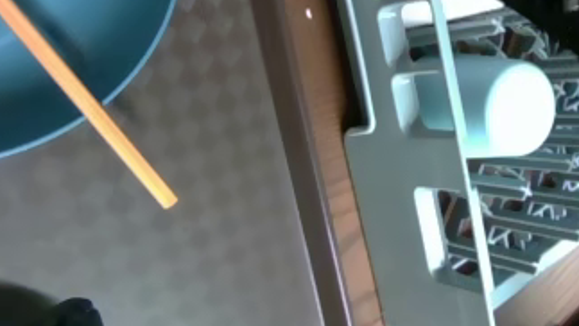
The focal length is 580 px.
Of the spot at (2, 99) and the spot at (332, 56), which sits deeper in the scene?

The spot at (332, 56).

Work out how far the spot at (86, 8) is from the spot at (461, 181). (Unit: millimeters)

Approximately 213 mm.

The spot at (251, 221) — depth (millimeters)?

Approximately 359 mm.

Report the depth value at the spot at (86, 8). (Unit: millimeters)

Approximately 295 mm.

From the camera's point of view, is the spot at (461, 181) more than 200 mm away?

Yep.

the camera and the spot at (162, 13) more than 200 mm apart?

Yep.

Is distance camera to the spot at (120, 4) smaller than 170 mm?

Nope.

